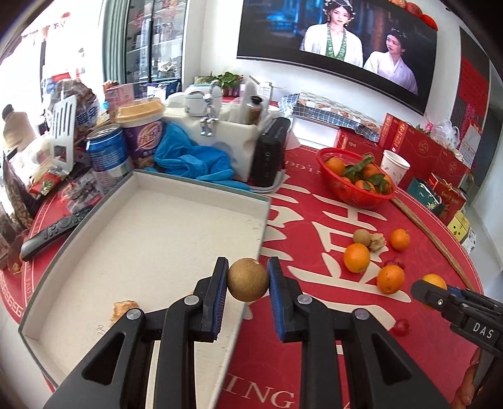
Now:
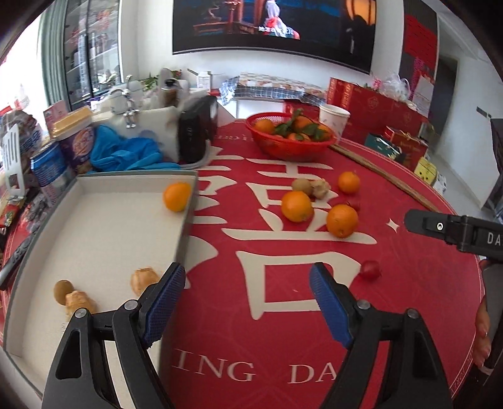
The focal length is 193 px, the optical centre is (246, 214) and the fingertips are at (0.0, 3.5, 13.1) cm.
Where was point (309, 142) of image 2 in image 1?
[375, 193]
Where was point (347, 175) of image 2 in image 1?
[400, 232]
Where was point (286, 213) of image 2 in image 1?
[347, 262]
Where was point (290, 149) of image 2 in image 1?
[356, 196]
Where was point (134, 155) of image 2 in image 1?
[204, 165]
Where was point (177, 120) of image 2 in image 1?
[255, 140]
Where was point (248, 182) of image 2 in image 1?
[314, 220]
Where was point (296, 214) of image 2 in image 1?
[355, 266]
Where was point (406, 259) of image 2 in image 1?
[429, 321]
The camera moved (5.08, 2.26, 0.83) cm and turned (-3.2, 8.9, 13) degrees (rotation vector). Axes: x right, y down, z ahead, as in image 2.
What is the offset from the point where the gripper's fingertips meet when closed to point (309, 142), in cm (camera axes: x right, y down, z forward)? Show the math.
Match in image 1: (375, 193)
Lens distortion: too large to triangulate
Depth by eye ≈ 27.2 cm
Right of the camera ≈ 9.8 cm
Down from the camera ≈ -11.2 cm
Offset = (right, down, depth) - fingertips = (9.8, -11.2, 27.2) - (0.0, 3.5, 13.1) = (9.8, -14.7, 14.1) cm
If I closed now, would that point be between the fingertips? no
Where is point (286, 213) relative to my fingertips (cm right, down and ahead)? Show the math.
Match in image 1: (347, 262)
Lens distortion: too large to triangulate
Depth by eye ≈ 20.9 cm
Right of the camera = (x - centre x) · depth / focal length = (286 - 246) · 20.9 / 193 = 4.3 cm
Down from the camera = (y - centre y) · depth / focal length = (213 - 214) · 20.9 / 193 = -0.1 cm
Offset = (right, down, depth) - fingertips = (4.3, -0.1, 20.9) - (0.0, 3.5, 13.1) = (4.3, -3.6, 7.8) cm
If I closed now, would that point be between the fingertips? no
